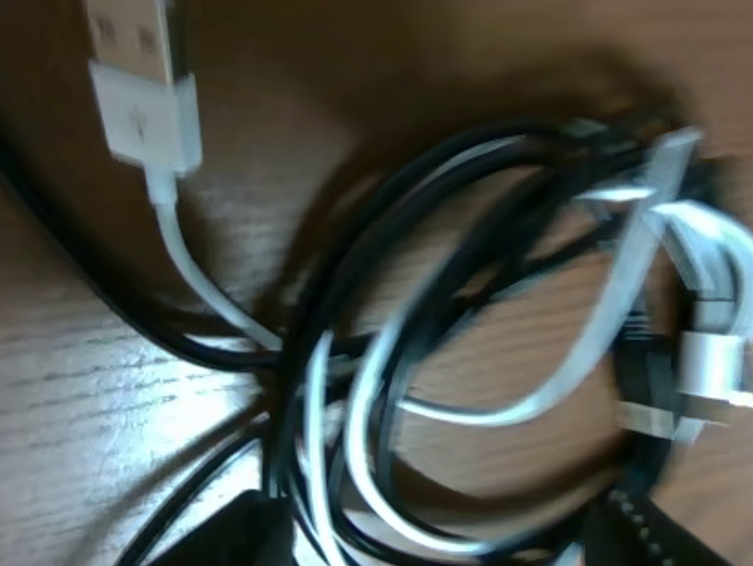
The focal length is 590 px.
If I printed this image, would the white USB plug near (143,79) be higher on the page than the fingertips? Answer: yes
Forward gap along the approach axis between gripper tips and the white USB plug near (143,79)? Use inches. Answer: 1.3 inches
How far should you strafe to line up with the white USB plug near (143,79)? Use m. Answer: left: 0.048 meters
